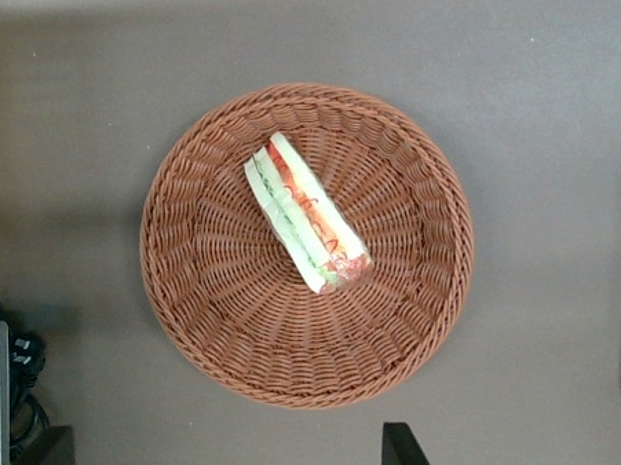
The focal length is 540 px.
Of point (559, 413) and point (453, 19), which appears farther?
point (559, 413)

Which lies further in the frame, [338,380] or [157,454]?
[157,454]

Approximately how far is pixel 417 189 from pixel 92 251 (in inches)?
12.76

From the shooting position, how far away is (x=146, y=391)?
560 mm

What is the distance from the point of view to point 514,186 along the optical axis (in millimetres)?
508

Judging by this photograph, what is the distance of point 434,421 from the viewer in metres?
0.557

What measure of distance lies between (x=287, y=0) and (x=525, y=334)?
0.397 metres

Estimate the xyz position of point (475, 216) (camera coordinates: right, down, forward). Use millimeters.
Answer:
(159, -15, 515)

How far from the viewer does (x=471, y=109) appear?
0.496m

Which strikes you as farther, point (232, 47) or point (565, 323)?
point (565, 323)

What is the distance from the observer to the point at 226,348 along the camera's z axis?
516 mm

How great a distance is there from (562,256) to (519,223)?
54 millimetres

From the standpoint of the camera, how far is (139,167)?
51.4 cm

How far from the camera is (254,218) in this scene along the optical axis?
1.646ft

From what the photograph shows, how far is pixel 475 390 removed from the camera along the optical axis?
0.549 meters

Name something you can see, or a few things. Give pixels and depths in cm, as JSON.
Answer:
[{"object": "sandwich", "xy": [304, 212], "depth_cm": 41.9}, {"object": "basket", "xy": [207, 296], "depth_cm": 52.6}]

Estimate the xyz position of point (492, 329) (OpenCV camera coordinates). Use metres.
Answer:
(0.181, 0.097, 0.536)

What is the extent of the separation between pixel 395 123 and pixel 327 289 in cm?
15.1
